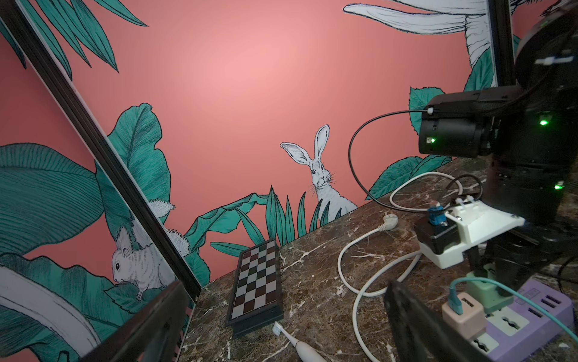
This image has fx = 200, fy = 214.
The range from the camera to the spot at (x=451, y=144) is 0.244 m.
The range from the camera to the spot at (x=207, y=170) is 0.619 m.
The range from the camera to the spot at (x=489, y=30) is 0.644 m.
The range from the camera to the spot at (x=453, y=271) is 0.373 m.
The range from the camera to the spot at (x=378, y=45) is 0.622 m.
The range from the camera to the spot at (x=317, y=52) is 0.600 m.
